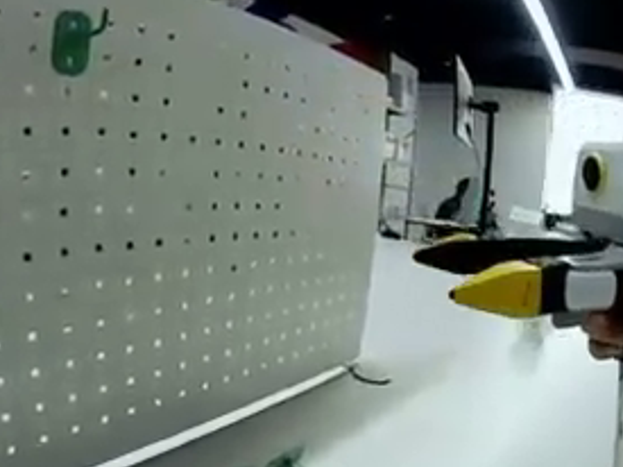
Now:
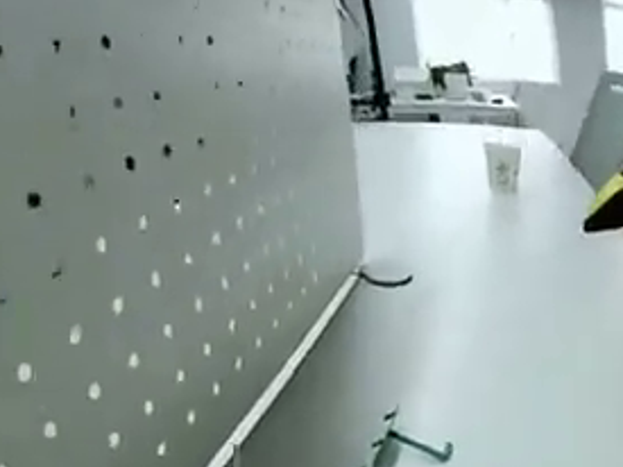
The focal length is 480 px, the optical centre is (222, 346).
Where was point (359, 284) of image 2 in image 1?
[344, 375]
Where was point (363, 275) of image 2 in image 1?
[352, 370]
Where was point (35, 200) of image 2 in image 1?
[102, 246]
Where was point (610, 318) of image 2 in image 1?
[536, 454]
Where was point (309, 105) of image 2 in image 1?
[324, 228]
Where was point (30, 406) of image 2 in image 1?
[65, 345]
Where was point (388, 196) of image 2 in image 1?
[421, 319]
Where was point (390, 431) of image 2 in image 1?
[288, 462]
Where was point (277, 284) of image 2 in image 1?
[255, 345]
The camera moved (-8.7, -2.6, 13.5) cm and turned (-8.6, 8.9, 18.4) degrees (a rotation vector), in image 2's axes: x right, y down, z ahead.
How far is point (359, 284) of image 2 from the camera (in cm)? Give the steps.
Match in image 1: (344, 375)
Lens distortion: small
With the camera's turn undone = (344, 375) rotated by (8.6, -8.9, -18.4) degrees = (260, 277)
Disparity in x = 260 - 359 = -99 px
Pixels from centre = 260 - 222 = 38 px
Depth = (focal length · move right - pixels from centre · move ahead) / disparity = (480 · (-8.7) - 38 · 13.5) / (-99) = (-4176 - 513) / (-99) = -4689 / (-99) = 47.4 cm
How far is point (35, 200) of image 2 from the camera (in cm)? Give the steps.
Match in image 1: (102, 246)
Lens distortion: too large to triangulate
Estimated depth ≈ 14.6 cm
